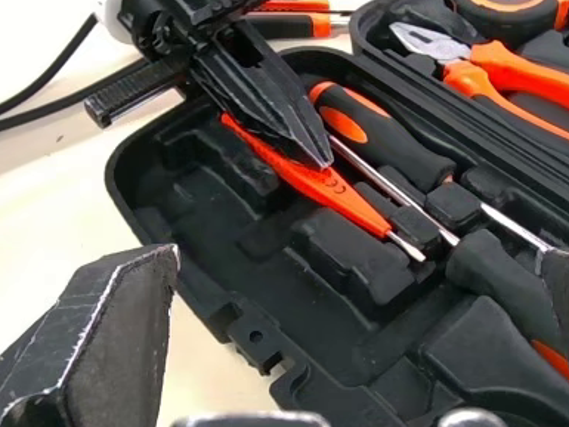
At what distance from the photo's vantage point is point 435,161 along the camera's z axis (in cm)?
25.5

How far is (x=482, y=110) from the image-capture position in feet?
0.868

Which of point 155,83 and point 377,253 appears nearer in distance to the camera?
point 377,253

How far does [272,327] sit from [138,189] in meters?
0.103

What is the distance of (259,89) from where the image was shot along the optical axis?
259mm

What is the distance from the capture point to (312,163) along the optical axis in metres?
0.254

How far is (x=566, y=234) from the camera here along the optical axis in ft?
0.748

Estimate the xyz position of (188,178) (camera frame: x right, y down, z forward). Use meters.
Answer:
(-0.044, -0.017, 0.280)

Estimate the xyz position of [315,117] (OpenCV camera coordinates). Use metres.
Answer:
(0.014, -0.043, 0.263)

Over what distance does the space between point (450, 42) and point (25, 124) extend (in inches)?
9.13

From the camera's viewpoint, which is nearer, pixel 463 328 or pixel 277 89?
pixel 463 328

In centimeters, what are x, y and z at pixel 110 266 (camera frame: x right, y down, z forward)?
(-2.3, 0.7, 8.1)

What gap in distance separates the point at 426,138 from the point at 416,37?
0.077 meters

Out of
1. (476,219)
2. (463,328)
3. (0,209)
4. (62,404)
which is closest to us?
(62,404)

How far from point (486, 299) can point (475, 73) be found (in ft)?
0.410

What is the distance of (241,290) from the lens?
23.9 centimetres

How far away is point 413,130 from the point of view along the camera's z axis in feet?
0.891

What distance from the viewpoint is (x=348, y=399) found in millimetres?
189

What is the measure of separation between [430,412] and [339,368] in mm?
38

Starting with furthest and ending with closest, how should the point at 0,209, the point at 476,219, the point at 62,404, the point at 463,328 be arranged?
the point at 0,209
the point at 476,219
the point at 463,328
the point at 62,404

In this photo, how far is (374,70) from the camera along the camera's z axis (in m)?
0.291

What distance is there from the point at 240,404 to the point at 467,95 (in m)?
0.178

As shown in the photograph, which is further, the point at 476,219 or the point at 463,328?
the point at 476,219
